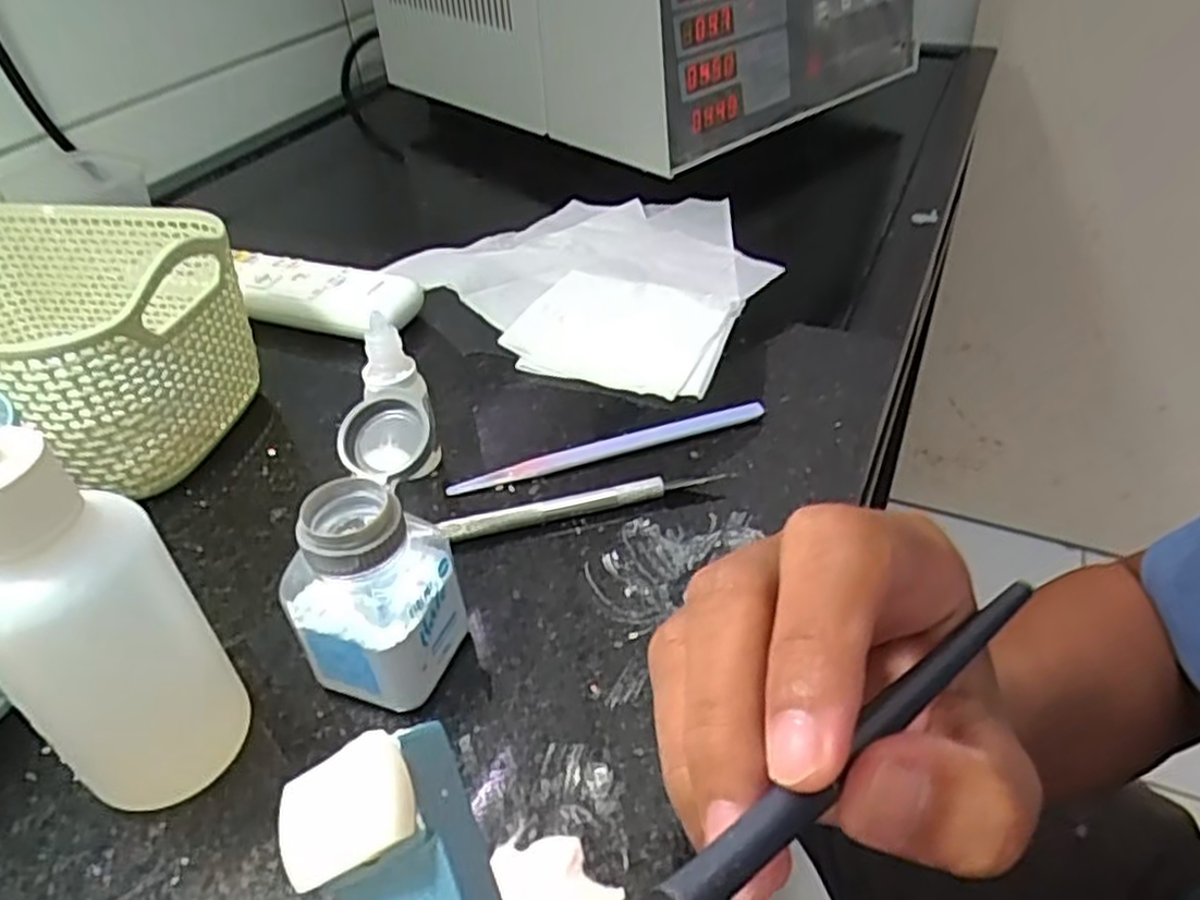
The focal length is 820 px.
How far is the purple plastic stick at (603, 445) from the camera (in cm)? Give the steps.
Endpoints: (444, 492), (764, 407)
Physical span ~ 14.2 cm
Span in pixels = sqrt((764 - 444)**2 + (492 - 407)**2) = 331 px
Depth = focal length * physical span / span in pixels = 820 * 14.2 / 331 = 35.2 cm
